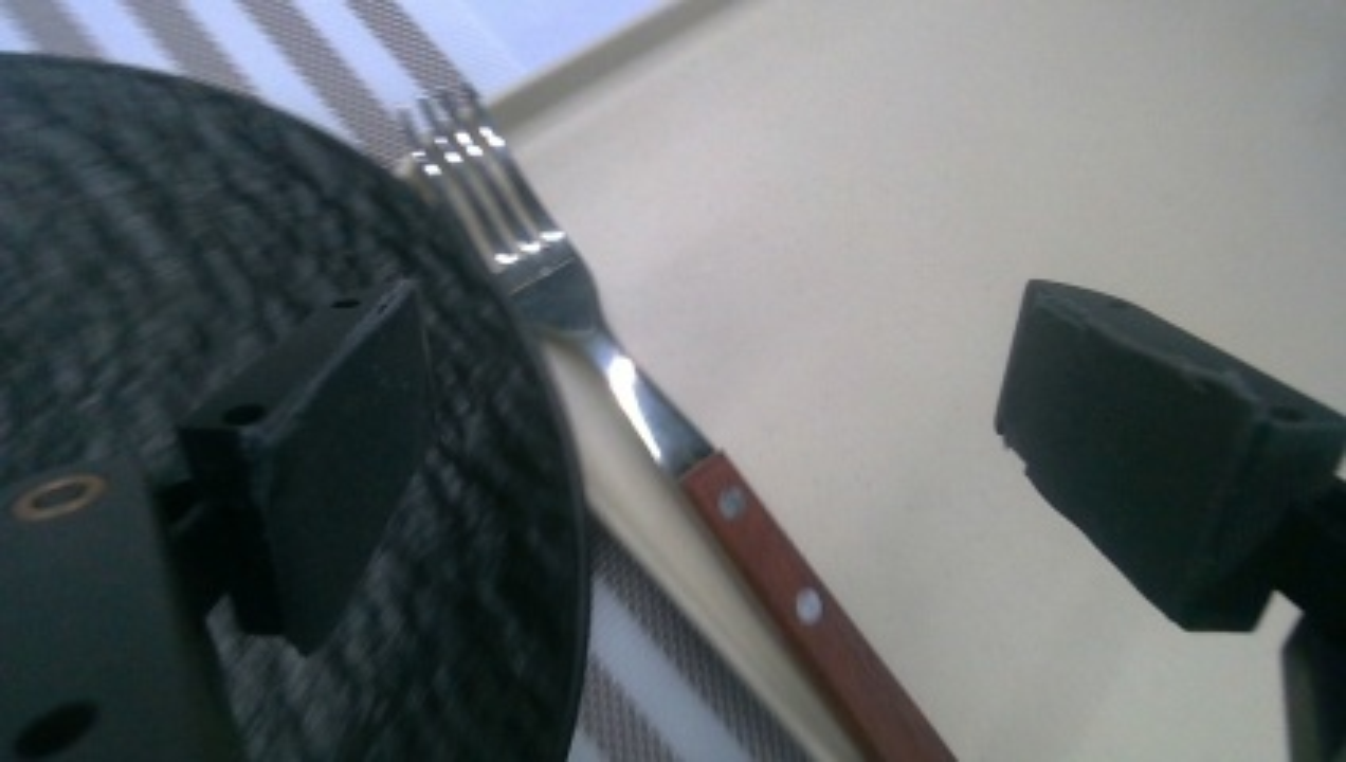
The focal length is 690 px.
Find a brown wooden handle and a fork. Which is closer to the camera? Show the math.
Brown wooden handle: pixel (877, 709), depth ≈ 14.8 cm
Fork: pixel (468, 169), depth ≈ 17.5 cm
Depths: 14.8 < 17.5
Closer: brown wooden handle
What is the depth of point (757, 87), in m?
0.206
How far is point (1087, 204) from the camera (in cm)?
22.0
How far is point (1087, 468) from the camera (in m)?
0.083
